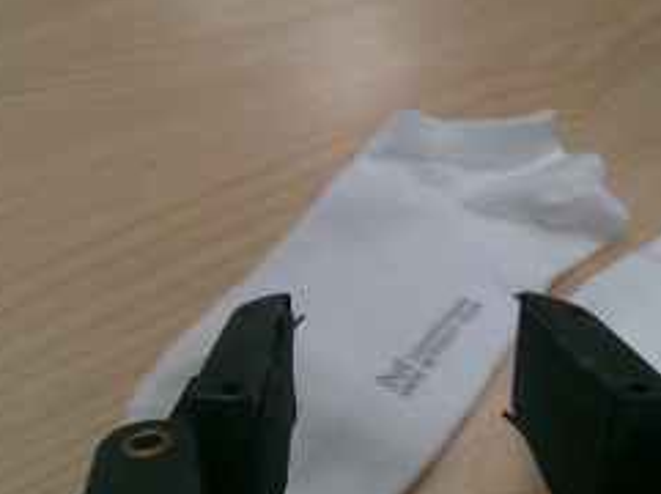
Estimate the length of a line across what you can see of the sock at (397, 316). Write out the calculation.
Real size ≈ 7.9 cm
Opposite edges: (296, 225), (479, 391)
Size in the image = √((479 - 296)² + (391 - 225)²) = 247 px
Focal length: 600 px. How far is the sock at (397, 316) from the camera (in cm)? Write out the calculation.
Distance from the camera = focal length · real size / size in the image = 600 · 7.9 / 247 = 19.2 cm
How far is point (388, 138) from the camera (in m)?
0.211
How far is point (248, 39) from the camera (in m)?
0.263
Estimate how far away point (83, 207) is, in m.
0.209
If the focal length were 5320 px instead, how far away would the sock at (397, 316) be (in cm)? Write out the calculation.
Distance from the camera = focal length · real size / size in the image = 5320 · 7.9 / 247 = 170.2 cm
